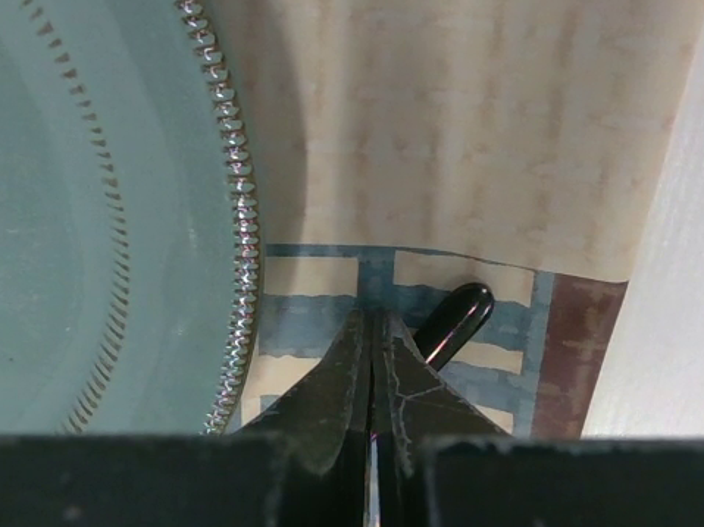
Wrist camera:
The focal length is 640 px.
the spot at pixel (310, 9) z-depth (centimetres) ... 12
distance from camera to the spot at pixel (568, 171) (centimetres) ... 13
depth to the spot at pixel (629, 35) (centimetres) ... 12
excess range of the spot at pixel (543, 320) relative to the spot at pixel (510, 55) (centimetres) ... 2
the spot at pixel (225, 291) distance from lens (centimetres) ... 12
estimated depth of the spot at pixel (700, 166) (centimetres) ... 14
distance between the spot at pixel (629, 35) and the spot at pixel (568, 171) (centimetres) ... 3
